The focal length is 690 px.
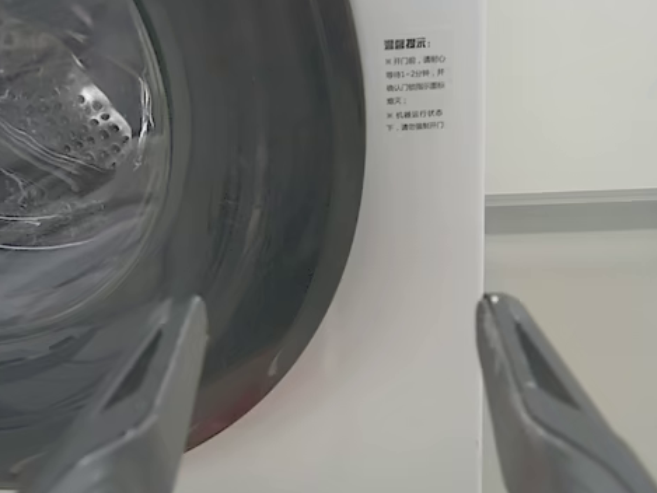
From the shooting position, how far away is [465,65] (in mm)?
325

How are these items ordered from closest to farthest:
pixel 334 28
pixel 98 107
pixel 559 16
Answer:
pixel 334 28 → pixel 98 107 → pixel 559 16

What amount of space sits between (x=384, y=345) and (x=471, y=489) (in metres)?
0.144

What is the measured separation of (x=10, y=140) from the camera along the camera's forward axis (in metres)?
0.417

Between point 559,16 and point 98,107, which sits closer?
point 98,107

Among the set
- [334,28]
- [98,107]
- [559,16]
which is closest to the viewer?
[334,28]

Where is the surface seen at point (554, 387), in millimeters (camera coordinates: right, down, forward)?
(29, 18, 88)

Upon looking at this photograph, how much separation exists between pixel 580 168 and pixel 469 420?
2.102ft

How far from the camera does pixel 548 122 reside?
942 mm

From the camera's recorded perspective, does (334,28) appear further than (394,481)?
No

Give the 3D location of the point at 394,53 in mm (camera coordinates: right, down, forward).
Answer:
(31, -91, 323)

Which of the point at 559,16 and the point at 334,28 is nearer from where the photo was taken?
the point at 334,28

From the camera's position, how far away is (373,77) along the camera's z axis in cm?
32.8

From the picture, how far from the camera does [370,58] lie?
0.323 meters

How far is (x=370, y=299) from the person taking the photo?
1.295 feet

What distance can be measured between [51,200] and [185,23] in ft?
0.581

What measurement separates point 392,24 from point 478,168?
8.7cm

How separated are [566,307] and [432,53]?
662 mm

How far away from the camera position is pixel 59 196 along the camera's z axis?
0.429 metres

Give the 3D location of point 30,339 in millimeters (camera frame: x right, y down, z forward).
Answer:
(-178, 56, 416)

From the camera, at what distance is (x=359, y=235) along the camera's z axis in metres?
0.372

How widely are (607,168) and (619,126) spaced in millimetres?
65

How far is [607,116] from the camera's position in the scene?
93.3 centimetres
